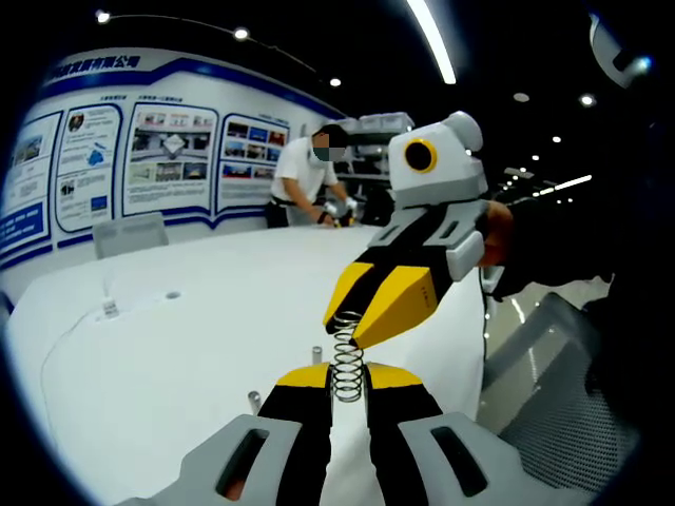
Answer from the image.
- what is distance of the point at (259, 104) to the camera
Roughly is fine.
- 203 cm
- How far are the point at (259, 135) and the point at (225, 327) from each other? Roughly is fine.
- 257 cm
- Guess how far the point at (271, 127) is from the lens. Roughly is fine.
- 230 cm
